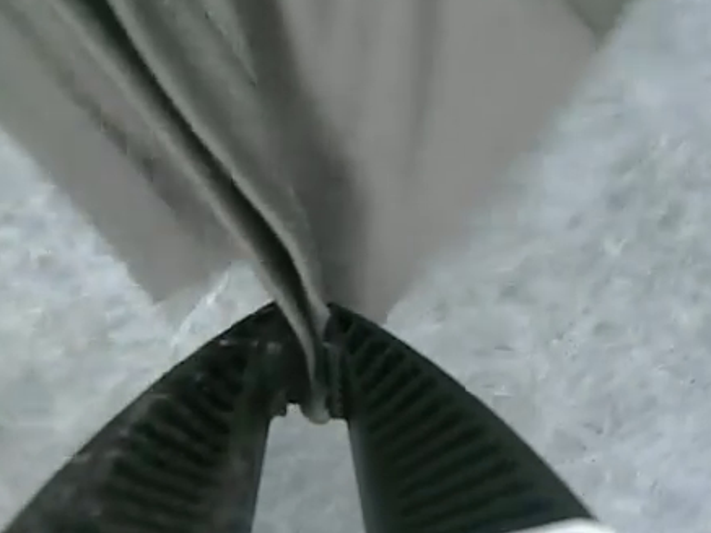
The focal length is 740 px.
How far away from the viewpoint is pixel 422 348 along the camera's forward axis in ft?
0.664

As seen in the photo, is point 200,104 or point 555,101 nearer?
point 200,104

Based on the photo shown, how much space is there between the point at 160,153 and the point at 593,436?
15.5 cm

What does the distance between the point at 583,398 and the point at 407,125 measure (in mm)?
104

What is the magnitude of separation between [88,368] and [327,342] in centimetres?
8.4

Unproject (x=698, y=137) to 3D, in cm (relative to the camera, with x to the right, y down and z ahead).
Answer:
(9.2, -3.5, 19.8)

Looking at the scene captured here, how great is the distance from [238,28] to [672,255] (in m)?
0.137

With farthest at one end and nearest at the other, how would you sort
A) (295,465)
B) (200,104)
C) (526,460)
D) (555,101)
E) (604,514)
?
(604,514)
(295,465)
(555,101)
(200,104)
(526,460)

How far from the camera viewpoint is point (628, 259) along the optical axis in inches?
8.15

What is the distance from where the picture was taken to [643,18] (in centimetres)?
18.0

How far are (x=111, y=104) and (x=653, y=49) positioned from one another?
13.2 centimetres

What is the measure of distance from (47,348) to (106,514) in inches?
4.15

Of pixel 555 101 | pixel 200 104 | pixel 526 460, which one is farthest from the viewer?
pixel 555 101

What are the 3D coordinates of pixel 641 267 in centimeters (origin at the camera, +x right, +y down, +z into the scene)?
(8.1, 0.0, 20.9)

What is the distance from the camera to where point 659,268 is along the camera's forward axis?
212mm

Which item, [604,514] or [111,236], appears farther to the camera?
[604,514]

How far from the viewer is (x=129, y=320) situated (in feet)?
0.595

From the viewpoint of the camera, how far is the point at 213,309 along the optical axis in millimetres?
186

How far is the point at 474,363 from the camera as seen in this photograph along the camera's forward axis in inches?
8.20

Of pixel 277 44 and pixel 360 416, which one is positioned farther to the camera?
pixel 277 44

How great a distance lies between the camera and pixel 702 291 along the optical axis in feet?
0.722

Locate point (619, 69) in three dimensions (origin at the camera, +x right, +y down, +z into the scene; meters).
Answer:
(0.066, -0.050, 0.184)

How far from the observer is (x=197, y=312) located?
185mm
